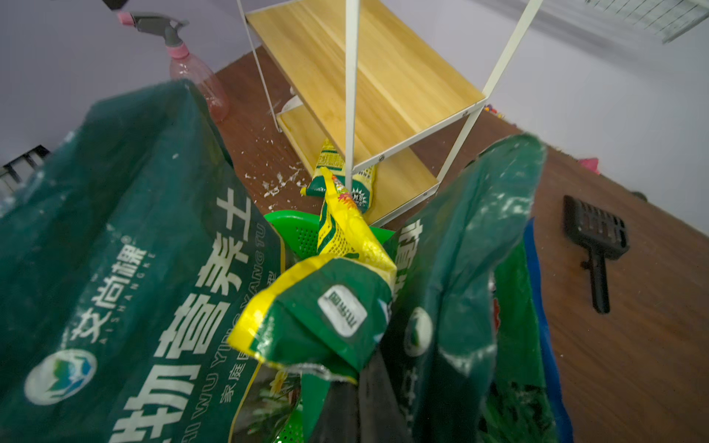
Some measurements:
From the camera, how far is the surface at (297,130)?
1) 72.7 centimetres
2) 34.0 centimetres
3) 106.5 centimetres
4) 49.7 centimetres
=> 4
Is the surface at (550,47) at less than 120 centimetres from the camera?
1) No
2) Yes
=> 2
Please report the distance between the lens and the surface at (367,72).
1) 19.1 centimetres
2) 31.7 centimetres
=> 2
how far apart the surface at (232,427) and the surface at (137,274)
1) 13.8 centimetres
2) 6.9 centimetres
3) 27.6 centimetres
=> 1
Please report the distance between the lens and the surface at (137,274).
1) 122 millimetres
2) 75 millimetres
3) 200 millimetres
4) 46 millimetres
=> 1
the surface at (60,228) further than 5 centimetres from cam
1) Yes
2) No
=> 1
